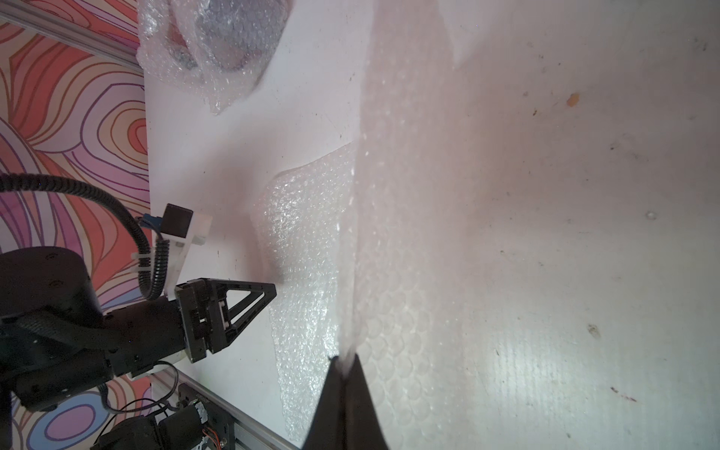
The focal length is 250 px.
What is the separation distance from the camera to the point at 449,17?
0.691ft

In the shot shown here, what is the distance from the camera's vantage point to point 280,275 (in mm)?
331

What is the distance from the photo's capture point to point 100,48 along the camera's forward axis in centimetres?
60.8

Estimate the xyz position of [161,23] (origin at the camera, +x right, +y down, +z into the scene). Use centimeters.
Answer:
(-24.1, -24.2, 32.3)

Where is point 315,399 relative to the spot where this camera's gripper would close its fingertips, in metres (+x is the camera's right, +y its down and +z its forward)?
(-0.041, 0.139, 0.198)

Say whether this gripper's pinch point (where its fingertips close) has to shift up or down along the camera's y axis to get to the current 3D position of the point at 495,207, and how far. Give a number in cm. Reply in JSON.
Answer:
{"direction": "up", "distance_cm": 6.3}

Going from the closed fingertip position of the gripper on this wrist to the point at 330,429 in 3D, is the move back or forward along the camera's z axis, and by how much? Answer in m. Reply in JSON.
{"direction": "back", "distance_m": 0.033}

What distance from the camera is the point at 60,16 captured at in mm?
549

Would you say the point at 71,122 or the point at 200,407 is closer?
the point at 200,407

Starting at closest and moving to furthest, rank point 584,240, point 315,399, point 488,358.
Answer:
1. point 584,240
2. point 488,358
3. point 315,399

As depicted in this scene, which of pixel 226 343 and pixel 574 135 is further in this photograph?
pixel 226 343

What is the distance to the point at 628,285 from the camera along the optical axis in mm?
150

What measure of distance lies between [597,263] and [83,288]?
1.169 ft

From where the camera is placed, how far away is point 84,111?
0.594 meters

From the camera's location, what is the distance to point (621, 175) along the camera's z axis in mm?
152

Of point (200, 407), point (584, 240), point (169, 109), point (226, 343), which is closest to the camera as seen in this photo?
point (584, 240)

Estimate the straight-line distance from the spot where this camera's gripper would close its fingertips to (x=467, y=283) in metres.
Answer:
0.141

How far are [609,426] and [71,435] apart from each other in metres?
0.906

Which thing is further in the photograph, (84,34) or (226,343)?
(84,34)

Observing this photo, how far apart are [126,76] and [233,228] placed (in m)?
0.583

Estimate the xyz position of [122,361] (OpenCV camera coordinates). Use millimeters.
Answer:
(-202, 113, 224)

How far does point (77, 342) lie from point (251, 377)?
228mm

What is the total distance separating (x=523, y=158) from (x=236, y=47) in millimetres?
322

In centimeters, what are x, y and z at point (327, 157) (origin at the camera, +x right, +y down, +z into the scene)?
(-2.5, -7.1, 28.5)

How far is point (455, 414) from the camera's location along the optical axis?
0.202 metres

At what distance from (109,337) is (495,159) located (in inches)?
13.64

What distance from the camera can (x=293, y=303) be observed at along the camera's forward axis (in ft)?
1.038
